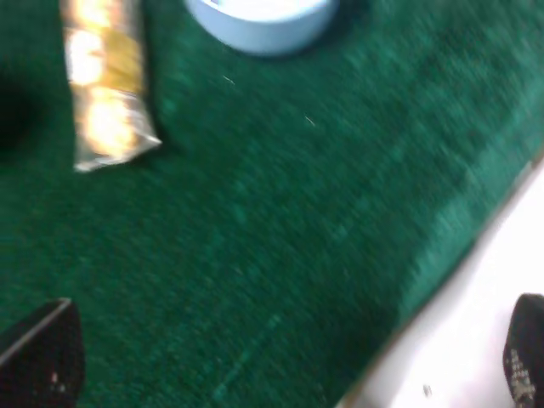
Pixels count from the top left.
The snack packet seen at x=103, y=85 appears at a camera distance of 32.6 cm.
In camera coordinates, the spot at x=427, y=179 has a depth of 35.2 cm.
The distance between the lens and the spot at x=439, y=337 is 33.1 cm.
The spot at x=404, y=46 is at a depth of 37.4 cm.
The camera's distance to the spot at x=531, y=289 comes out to 34.0 cm.
